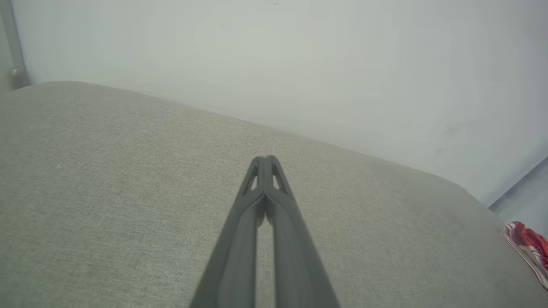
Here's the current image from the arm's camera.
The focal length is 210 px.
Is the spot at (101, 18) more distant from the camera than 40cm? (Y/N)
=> Y
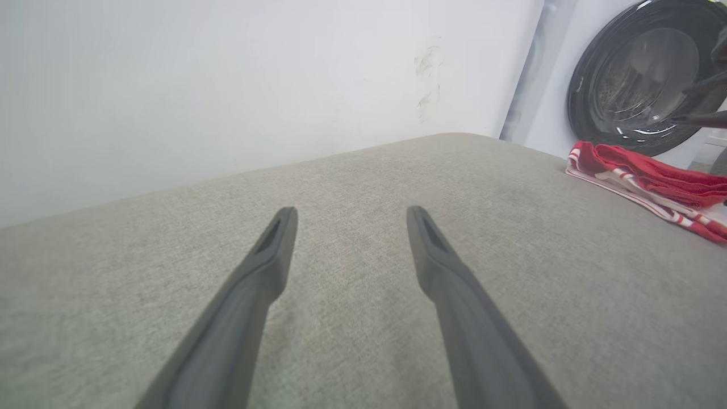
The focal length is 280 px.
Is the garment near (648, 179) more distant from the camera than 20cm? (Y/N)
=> Y
